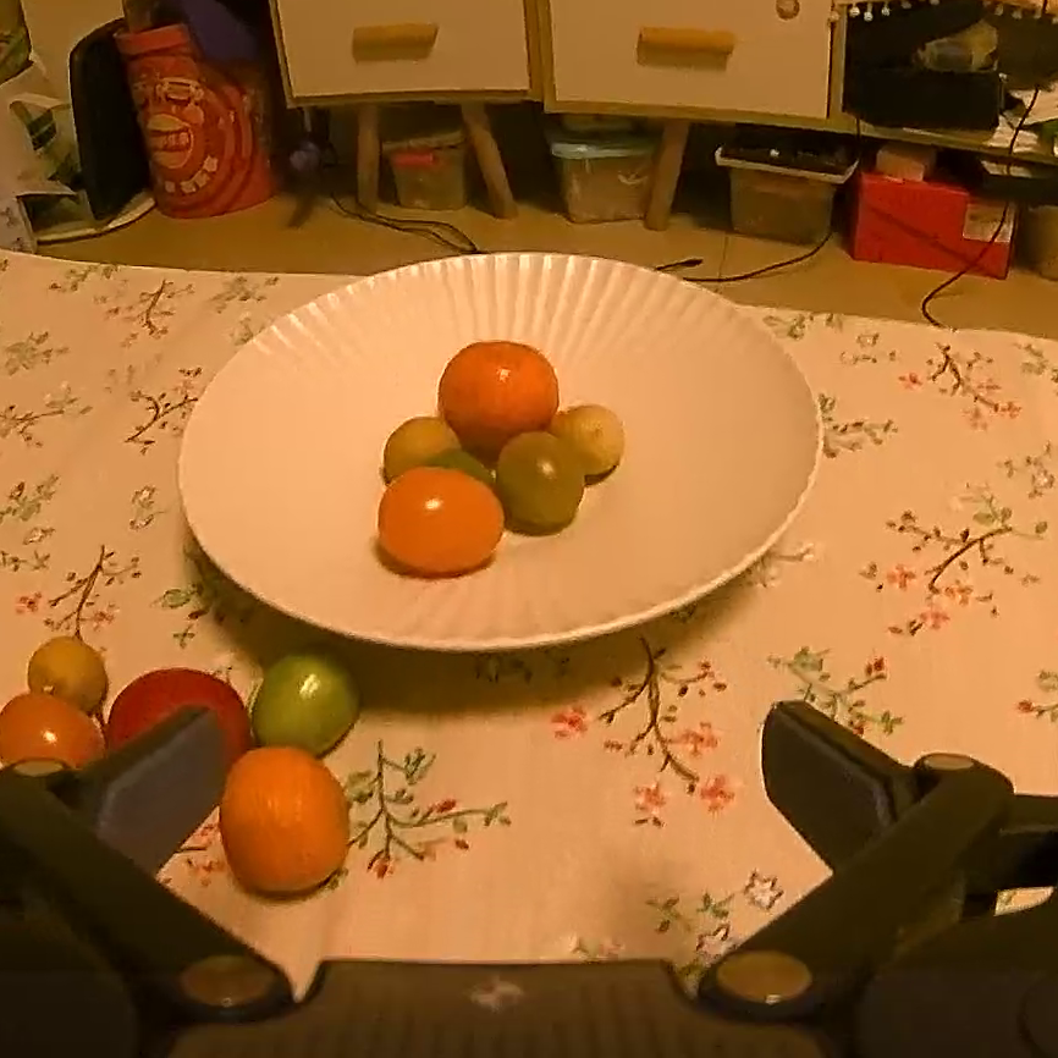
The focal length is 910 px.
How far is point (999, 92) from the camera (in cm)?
92.9
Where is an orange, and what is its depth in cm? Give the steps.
Position in the image: (499, 396)
Edges: (445, 423), (550, 363)
Apparent size = sqrt((550 - 445)^2 + (423 - 363)^2) = 121 px
Real size: about 4.2 cm
Distance = focal length * real size / apparent size = 910 * 4.2 / 121 = 31.6 cm
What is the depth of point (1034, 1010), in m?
0.045
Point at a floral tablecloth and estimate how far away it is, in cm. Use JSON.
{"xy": [1052, 591], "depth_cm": 25.6}
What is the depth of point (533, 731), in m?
0.244
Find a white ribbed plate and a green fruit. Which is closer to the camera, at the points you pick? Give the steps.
White ribbed plate: pixel (282, 433), depth: about 31.6 cm
Green fruit: pixel (307, 704), depth: about 23.7 cm
Depths: 23.7 < 31.6
Closer to the camera: green fruit
